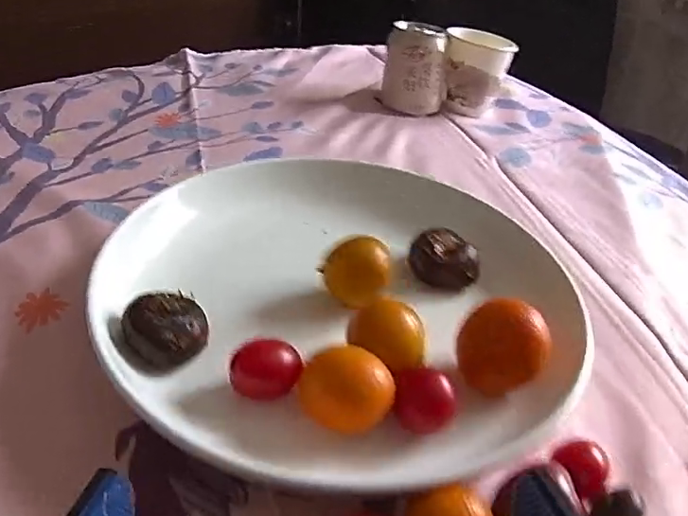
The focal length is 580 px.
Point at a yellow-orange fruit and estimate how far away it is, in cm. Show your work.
Pixel: (356, 270)
Edge pixels: (331, 295), (384, 243)
Span in the image = sqrt((384 - 331)**2 + (295 - 243)**2) = 74 px
Physical span ~ 4.0 cm
Depth = focal length * physical span / span in the image = 580 * 4.0 / 74 = 31.4 cm
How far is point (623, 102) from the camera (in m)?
1.510
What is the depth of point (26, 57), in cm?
100.4
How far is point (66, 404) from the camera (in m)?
0.256
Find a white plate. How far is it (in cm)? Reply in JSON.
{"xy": [236, 216], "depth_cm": 35.7}
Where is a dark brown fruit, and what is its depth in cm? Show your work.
Pixel: (165, 320)
Edge pixels: (139, 296), (185, 364)
Span in the image = sqrt((185 - 139)**2 + (364 - 296)**2) = 82 px
Physical span ~ 3.8 cm
Depth = focal length * physical span / span in the image = 580 * 3.8 / 82 = 26.9 cm
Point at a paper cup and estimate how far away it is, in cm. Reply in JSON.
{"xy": [479, 69], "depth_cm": 53.8}
